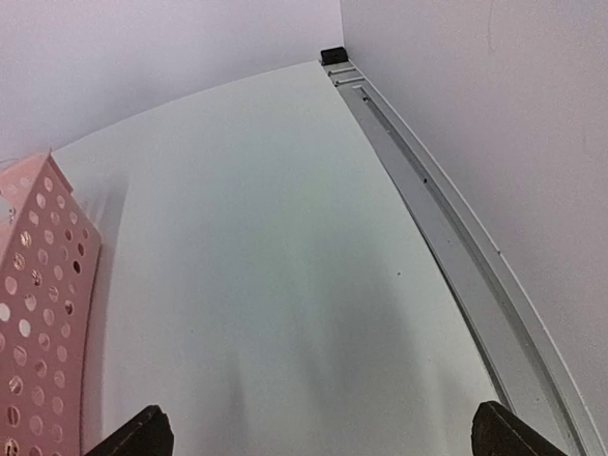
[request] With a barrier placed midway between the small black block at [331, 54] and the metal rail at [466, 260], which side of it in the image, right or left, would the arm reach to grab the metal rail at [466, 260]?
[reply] right
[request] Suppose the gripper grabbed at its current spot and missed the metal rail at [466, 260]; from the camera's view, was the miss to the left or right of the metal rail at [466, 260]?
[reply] left
